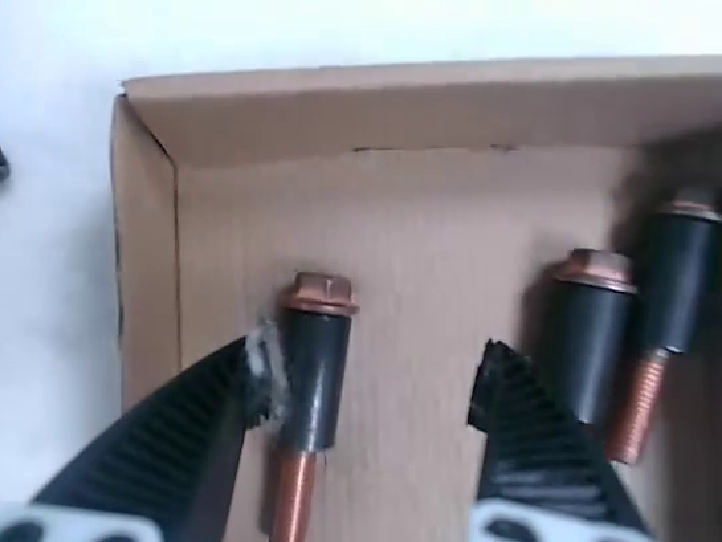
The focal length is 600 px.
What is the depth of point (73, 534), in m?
0.074
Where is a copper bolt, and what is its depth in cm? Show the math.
Location: (635, 415)
Edges: (620, 462), (654, 352)
Size in pixels = √((654 - 620)² + (462 - 352)²) = 115 px
Actual size ≈ 3.0 cm
Depth = focal length · actual size / size in pixels = 600 · 3.0 / 115 = 15.7 cm
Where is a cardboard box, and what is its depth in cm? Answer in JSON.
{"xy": [428, 183], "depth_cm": 16.7}
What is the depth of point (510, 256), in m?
0.167
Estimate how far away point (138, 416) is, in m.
0.100
